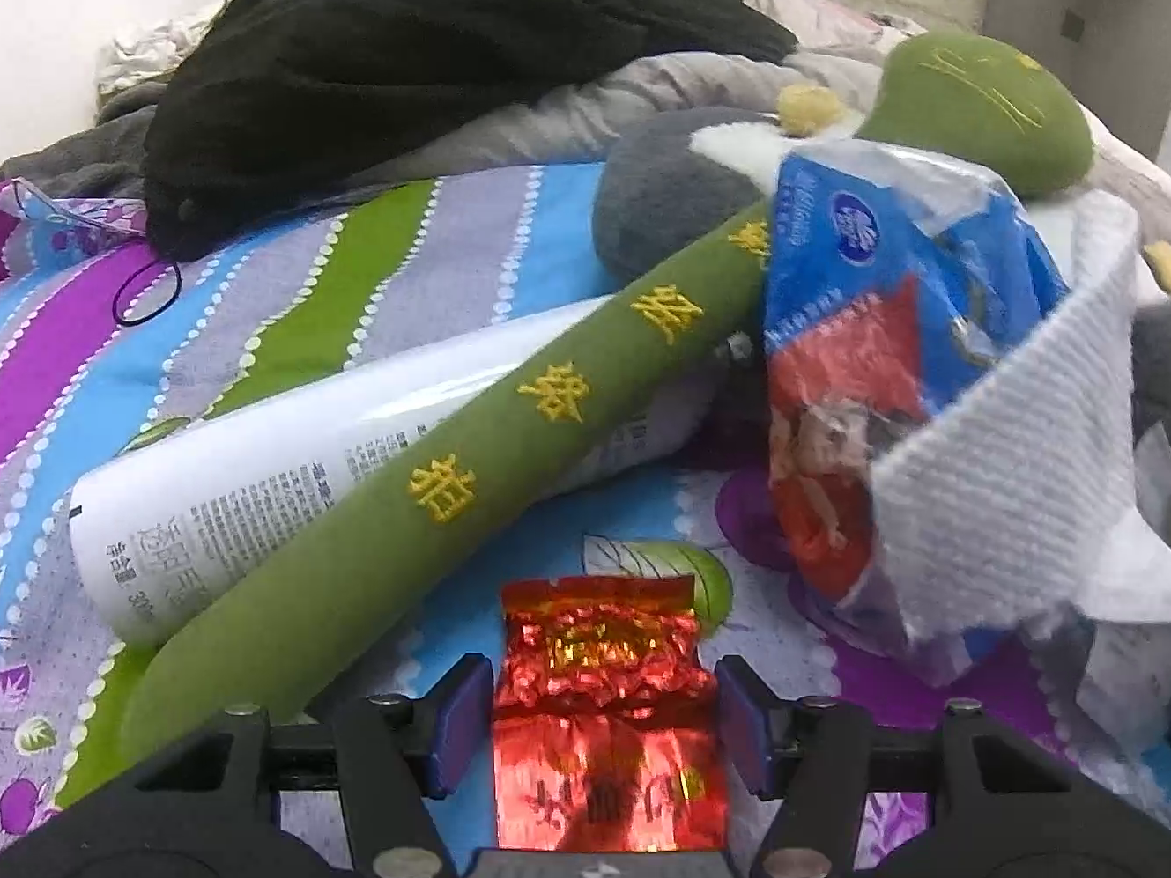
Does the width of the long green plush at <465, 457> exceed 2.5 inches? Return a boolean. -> False
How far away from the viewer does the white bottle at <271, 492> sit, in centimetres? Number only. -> 16.0
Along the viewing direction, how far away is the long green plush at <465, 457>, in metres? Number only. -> 0.155
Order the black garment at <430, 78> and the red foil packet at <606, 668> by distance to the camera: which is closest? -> red foil packet
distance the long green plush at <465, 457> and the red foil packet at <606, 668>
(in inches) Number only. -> 2.4
